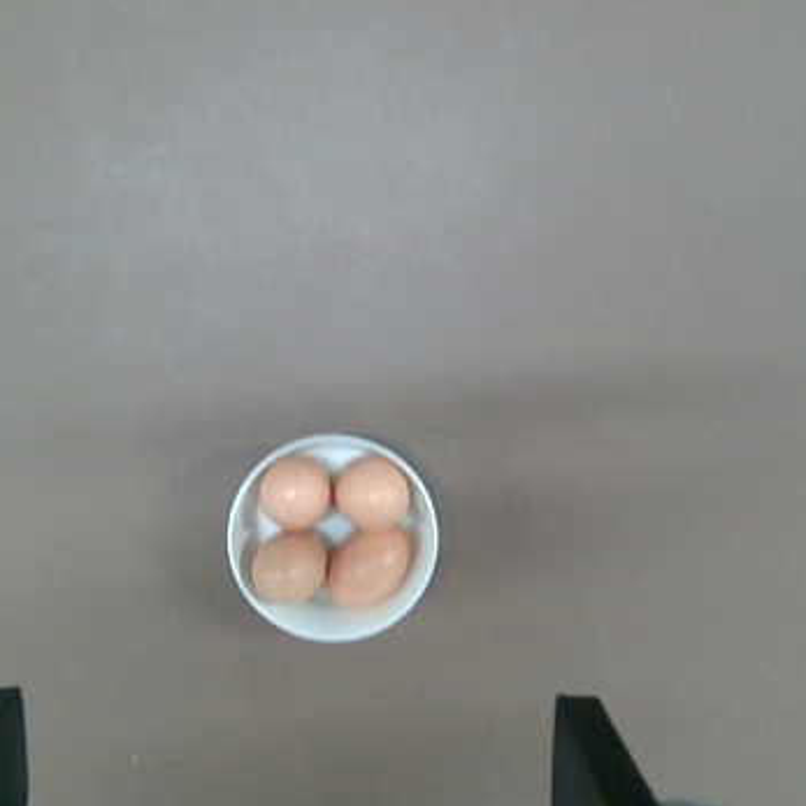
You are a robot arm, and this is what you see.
the light-brown egg at [291, 558] horizontal offset from tool tip: 0.9 inches to the left
the white bowl at [317, 621] ahead of fingertips along the tool axis: 13.7 inches
lens-to-light-brown egg at [291, 558] distance: 19.9 inches
